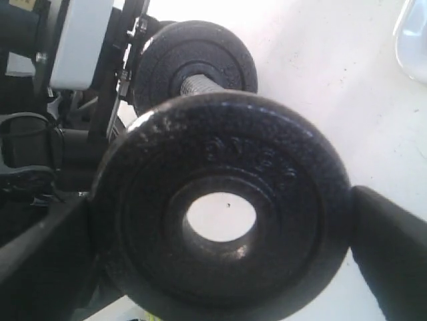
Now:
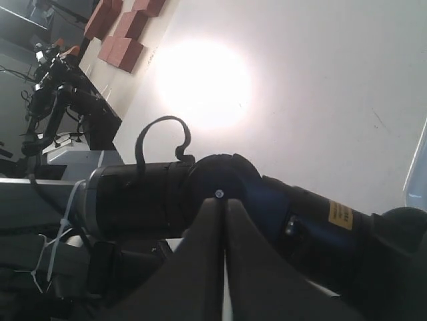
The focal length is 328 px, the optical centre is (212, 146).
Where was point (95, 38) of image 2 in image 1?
out of view
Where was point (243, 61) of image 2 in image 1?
out of view
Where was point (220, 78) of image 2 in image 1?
out of view
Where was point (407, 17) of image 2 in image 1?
out of view
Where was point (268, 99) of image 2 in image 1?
out of view
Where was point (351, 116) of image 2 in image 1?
out of view
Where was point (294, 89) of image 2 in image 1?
out of view
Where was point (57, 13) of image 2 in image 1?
out of view
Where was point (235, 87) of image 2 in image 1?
out of view
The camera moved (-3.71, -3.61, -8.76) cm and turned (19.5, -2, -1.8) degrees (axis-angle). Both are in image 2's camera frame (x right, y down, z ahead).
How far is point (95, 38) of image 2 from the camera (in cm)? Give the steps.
Same point in image 1: out of view, so can't triangulate
Estimated depth ~ 212.6 cm
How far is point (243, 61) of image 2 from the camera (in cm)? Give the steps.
Same point in image 1: out of view, so can't triangulate
Estimated depth ~ 67.2 cm
